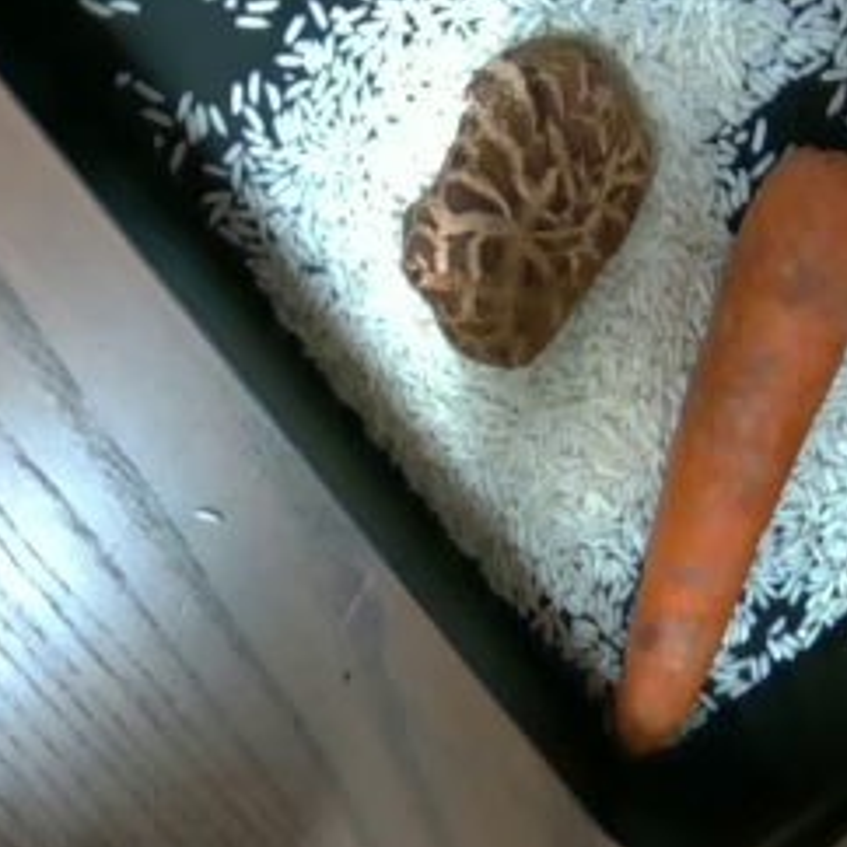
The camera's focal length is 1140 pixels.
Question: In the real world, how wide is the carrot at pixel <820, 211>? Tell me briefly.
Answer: Looks like 2.4 cm.

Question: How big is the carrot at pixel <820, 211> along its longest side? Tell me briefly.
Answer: Around 13.0 cm, longest side.

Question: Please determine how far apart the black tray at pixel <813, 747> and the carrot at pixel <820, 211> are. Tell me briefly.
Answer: Roughly 11.4 cm.

